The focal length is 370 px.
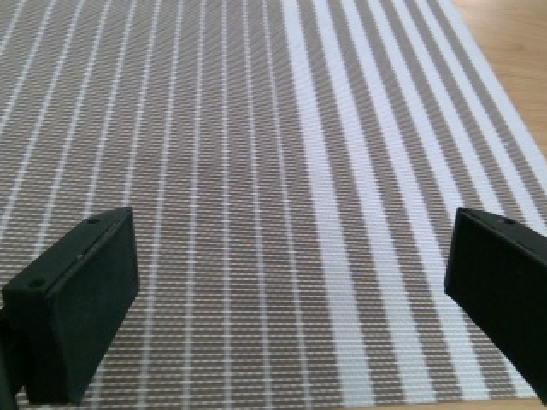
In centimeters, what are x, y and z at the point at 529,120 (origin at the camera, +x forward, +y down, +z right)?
(24.0, -5.4, 16.2)

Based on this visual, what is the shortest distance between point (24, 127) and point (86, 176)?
3.5 cm

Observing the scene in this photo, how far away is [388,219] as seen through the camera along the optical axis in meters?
0.166

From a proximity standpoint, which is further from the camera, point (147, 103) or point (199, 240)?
point (147, 103)

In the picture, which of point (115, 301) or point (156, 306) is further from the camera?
point (156, 306)

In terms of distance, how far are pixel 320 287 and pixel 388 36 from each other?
0.629 feet

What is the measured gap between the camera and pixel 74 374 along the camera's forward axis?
0.209ft

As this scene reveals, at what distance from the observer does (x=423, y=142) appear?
0.658ft

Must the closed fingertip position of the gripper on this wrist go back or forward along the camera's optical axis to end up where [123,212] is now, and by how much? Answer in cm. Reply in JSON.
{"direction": "back", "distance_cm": 2.7}

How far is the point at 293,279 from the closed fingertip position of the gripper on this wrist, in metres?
0.032

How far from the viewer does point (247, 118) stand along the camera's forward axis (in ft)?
0.580

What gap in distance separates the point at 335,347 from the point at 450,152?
0.129m

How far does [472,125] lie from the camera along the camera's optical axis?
22.1 centimetres

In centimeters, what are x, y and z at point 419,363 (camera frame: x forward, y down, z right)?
(13.4, 5.7, 5.2)

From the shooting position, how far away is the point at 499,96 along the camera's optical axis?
0.246 metres

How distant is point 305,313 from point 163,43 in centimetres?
15.2

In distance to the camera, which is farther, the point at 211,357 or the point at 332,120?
the point at 332,120

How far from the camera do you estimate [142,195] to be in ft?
0.464

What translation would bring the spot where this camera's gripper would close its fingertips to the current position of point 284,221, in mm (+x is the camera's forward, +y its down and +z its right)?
(38, -1, -1)

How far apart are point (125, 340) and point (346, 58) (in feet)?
0.634

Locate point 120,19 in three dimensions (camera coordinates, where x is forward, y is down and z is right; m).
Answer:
(0.192, -0.098, -0.081)

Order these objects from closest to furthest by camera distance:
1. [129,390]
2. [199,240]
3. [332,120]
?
1. [129,390]
2. [199,240]
3. [332,120]

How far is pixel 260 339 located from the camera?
4.89 inches

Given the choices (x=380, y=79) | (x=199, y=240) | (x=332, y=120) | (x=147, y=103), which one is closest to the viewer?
(x=199, y=240)

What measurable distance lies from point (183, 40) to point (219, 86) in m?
0.038

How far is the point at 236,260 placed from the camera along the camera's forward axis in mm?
137

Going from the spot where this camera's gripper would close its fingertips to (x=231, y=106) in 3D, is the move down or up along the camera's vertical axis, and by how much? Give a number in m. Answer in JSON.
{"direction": "up", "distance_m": 0.055}
